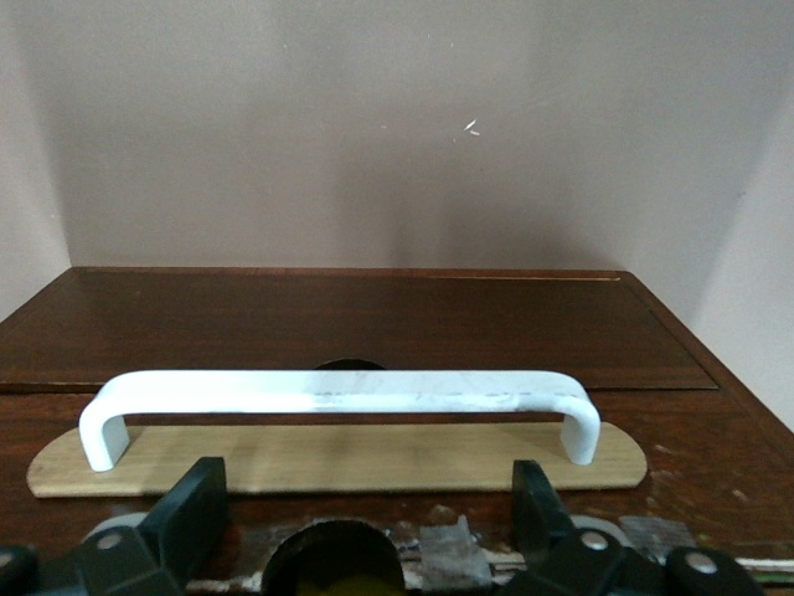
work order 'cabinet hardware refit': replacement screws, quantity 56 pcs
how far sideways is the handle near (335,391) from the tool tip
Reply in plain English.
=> 10 millimetres to the left, approximately.
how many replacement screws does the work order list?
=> it lists 56 pcs.
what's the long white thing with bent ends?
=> a white pull handle
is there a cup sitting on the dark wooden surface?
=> no, there's no cup on it.
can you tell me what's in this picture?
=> a white handle on a light wood strip is attached to a dark brown wooden surface, with grey walls around it and black gripper fingers at the bottom edge.
